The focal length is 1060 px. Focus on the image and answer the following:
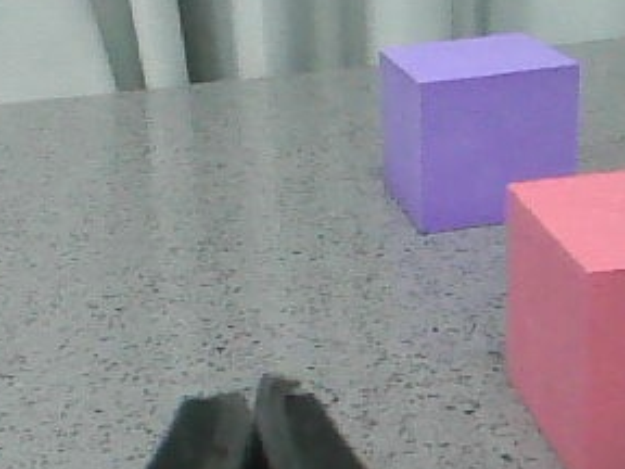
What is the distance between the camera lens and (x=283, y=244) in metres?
0.407

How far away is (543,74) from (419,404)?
0.497 feet

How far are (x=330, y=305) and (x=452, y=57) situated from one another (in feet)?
0.397

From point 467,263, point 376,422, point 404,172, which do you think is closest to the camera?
point 376,422

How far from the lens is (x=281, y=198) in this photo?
0.455m

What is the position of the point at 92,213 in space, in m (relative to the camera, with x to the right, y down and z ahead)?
(-0.094, -0.009, 0.451)

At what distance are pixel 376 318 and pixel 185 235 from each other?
108 millimetres

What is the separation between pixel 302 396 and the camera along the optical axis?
113 mm

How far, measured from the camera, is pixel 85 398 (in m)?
0.311

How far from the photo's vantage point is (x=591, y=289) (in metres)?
0.236

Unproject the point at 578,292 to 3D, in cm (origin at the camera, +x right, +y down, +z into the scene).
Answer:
(5.9, 1.3, 24.1)

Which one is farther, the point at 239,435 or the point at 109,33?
the point at 109,33

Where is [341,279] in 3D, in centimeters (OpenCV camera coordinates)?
(1.0, 1.6, 37.5)

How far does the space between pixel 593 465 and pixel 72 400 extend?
147 mm

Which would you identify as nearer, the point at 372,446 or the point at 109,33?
the point at 372,446

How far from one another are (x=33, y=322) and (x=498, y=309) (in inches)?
6.09

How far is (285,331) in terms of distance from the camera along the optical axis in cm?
34.2

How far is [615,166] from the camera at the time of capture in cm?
46.4

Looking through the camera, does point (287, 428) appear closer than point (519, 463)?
Yes

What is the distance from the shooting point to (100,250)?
0.412 m

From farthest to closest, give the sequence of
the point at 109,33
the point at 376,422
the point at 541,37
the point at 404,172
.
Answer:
the point at 541,37, the point at 109,33, the point at 404,172, the point at 376,422

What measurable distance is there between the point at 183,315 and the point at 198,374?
0.041m

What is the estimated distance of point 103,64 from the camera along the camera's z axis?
25.25 inches
